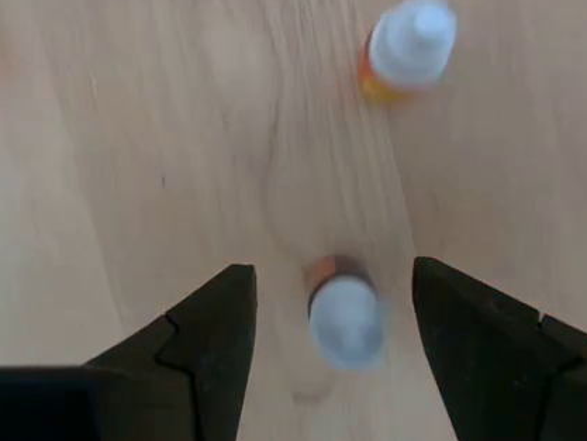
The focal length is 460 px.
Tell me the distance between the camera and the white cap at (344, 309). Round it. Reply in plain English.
The camera's distance to the white cap at (344, 309) comes out to 4 inches.

